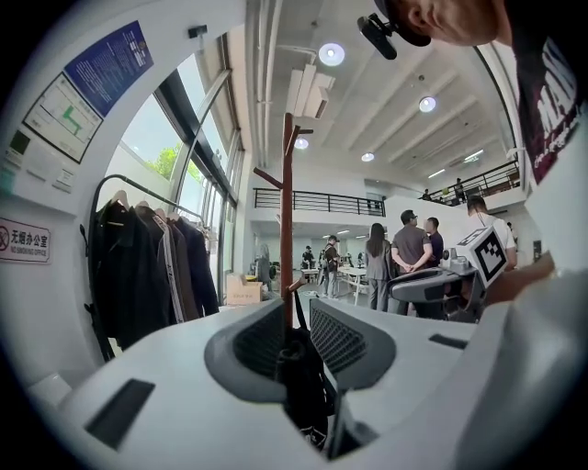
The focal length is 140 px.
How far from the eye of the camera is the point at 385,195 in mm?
5836

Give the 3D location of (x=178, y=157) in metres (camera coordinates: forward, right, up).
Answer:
(1.161, -1.307, 0.851)

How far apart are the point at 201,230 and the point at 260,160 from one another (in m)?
5.099

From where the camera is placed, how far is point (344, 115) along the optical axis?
3711 mm

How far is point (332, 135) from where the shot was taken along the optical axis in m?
4.654

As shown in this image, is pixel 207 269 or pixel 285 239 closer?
pixel 285 239

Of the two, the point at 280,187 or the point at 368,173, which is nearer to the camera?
the point at 280,187

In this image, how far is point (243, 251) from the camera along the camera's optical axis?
12.166 feet

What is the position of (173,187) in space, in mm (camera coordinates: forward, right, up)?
(1123, -1269, 474)

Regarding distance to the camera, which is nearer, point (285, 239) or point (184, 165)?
point (285, 239)

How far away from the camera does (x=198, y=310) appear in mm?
700

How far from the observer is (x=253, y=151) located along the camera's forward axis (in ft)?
13.699

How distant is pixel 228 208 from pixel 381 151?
6722mm

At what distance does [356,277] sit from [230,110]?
197.32 inches

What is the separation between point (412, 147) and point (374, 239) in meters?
5.817

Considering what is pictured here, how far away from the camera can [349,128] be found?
4.280 meters

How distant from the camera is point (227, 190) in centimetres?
281.3
